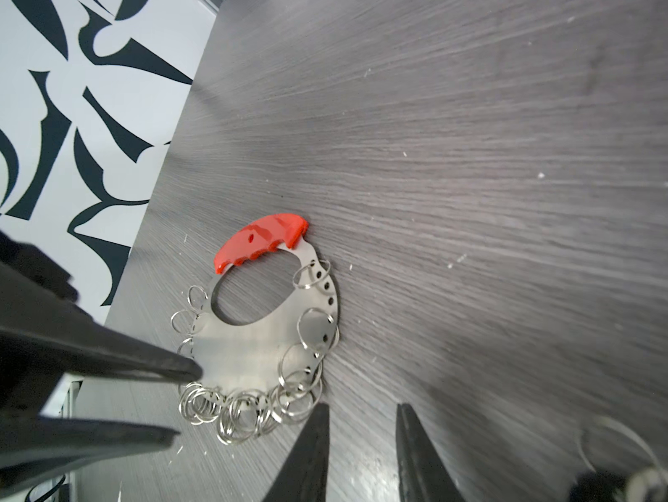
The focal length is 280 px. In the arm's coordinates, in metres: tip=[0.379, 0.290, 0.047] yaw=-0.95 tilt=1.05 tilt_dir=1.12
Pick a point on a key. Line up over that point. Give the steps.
Key: pixel (598, 487)
Spot straight below the gripper: (405, 410)
Offset right in the picture ≈ 0.059 m
Offset up in the picture ≈ -0.014 m
Picture right, in the arm's axes = (cos(yaw), sin(yaw)) = (cos(-0.95), sin(-0.95)) = (0.582, -0.813)
Picture up, in the arm's axes = (-sin(yaw), cos(yaw)) = (0.813, 0.582)
Move = offset right × picture right + offset up × picture up = 0.059 × (0.582, -0.813) + (-0.014) × (0.813, 0.582) = (0.023, -0.056) m
New position = tip + move = (0.379, 0.290) + (0.023, -0.056) = (0.402, 0.234) m
Length of the move = √(0.023² + (-0.056)²) = 0.061 m
Lined up to begin with (within 0.02 m)? 0.061 ≥ 0.02, so no
